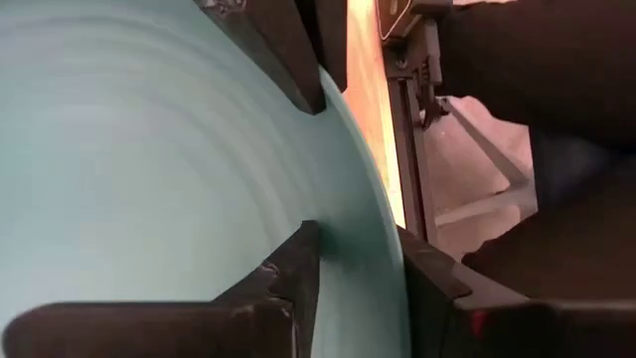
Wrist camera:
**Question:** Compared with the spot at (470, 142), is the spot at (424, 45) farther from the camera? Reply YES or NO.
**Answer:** NO

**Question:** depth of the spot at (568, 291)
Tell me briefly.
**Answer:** It's about 38.9 centimeters away.

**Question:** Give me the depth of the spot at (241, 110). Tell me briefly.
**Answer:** Around 11.7 centimeters.

